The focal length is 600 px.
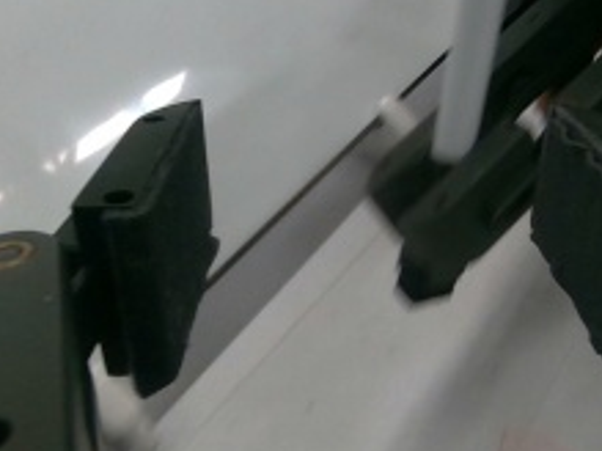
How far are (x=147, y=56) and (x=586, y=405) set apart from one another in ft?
0.678

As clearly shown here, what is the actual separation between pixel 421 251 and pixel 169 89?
126mm

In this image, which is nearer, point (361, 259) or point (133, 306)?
point (133, 306)

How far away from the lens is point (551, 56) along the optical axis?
0.552 feet

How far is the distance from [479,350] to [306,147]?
0.108m

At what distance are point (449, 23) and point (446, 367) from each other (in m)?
0.189

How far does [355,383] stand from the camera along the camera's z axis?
22.3 centimetres

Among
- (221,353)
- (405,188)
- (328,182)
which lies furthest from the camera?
(328,182)

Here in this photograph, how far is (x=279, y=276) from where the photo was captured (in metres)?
0.256

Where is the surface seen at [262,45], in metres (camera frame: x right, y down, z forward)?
(-0.016, -0.076, 0.251)

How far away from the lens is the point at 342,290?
25.0 centimetres

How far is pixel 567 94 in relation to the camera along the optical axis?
0.138 metres

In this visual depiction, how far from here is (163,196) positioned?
85mm

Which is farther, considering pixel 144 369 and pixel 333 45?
pixel 333 45

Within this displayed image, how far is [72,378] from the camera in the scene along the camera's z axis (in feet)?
0.204

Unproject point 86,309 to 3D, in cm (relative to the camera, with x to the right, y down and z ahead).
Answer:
(-2.8, 1.1, 8.0)

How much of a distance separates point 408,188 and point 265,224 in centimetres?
8.4

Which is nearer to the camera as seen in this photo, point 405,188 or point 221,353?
point 405,188

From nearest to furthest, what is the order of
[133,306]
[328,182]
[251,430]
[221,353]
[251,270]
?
[133,306]
[251,430]
[221,353]
[251,270]
[328,182]

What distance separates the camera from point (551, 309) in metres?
0.239

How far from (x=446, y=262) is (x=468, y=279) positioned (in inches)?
4.34

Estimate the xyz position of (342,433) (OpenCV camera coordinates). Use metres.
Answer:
(0.015, 0.073, 0.211)

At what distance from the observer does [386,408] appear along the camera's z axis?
21.6 centimetres
